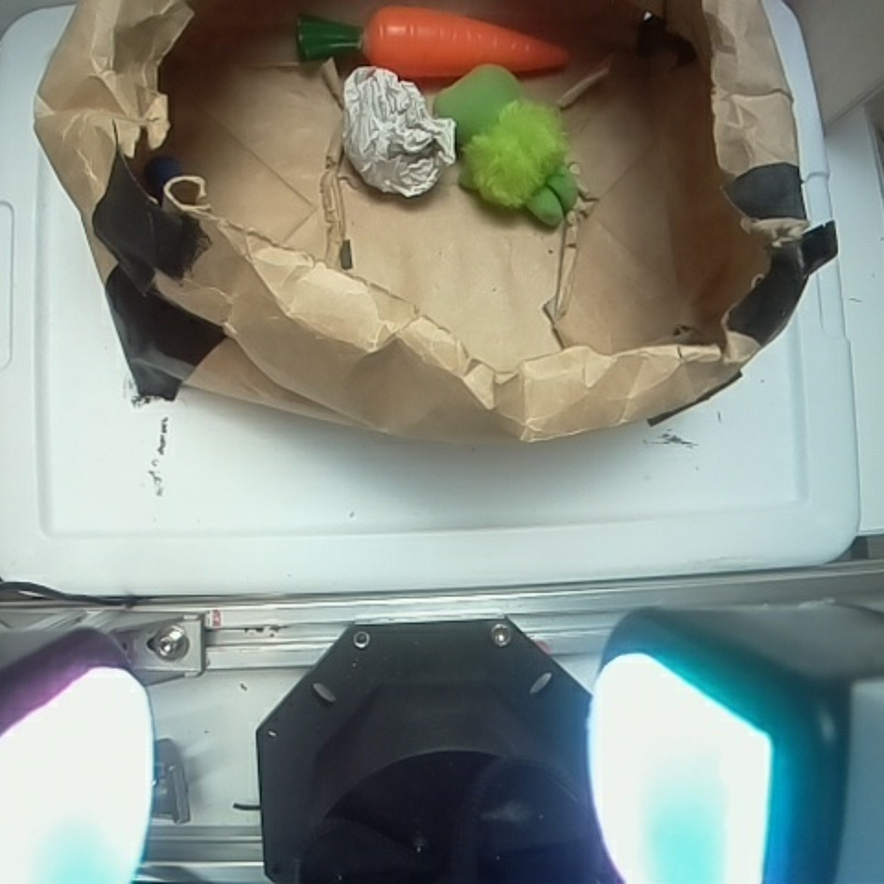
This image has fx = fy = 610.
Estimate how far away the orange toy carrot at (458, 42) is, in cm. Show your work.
Physical size ≈ 11.4 cm
Edge pixels: (299, 42), (546, 42)
Apparent size = 546 − 299 = 247 px
Depth = focal length × physical size ÷ apparent size = 610 × 11.4 ÷ 247 = 28.2 cm
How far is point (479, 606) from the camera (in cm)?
27.5
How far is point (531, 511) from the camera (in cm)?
27.3
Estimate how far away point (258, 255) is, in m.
0.175
